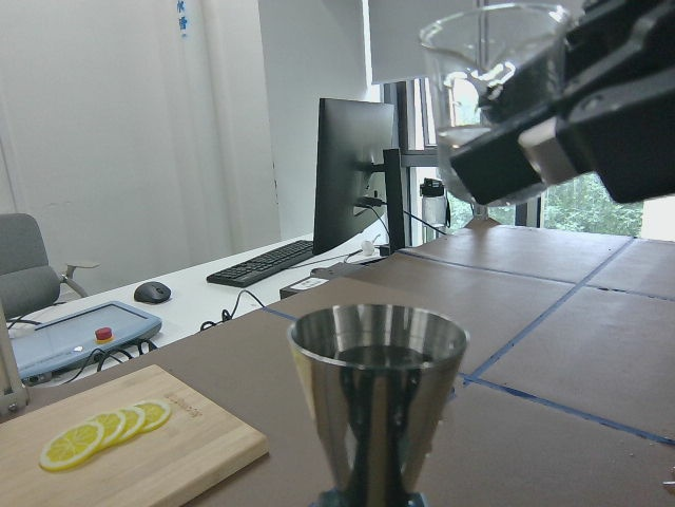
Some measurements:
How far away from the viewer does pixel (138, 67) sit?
2.55 m

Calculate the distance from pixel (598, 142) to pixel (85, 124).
2.67 m

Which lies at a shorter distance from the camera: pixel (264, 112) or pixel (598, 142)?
Pixel (598, 142)

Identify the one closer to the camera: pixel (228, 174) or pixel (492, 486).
Pixel (492, 486)

